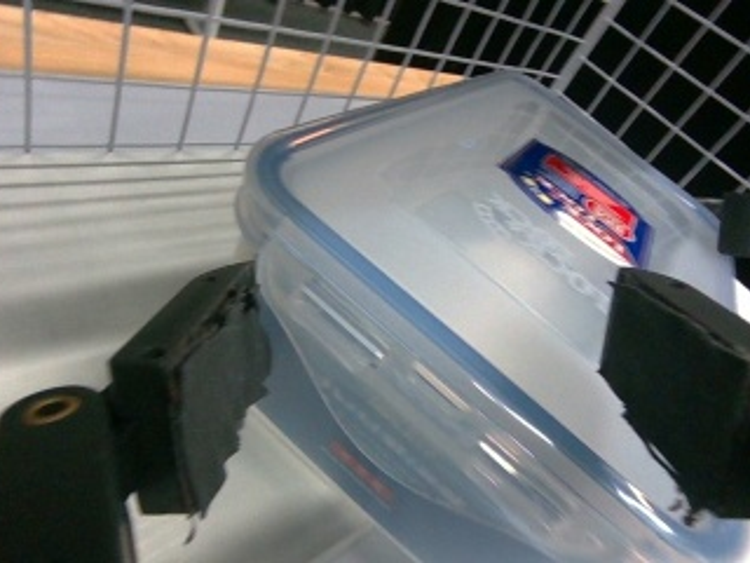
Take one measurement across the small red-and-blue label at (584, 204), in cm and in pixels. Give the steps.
True span ≈ 5.2 cm
Edges: (518, 153), (648, 254)
Span in the image = √((648 - 518)² + (254 - 153)²) = 165 px
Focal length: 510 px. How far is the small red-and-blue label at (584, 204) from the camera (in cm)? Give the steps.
Distance = focal length · true span / span in the image = 510 · 5.2 / 165 = 16.1 cm
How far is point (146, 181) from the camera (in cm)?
18.5
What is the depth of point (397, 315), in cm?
9.8
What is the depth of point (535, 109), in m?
0.203
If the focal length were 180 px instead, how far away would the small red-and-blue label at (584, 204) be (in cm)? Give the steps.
Distance = focal length · true span / span in the image = 180 · 5.2 / 165 = 5.7 cm
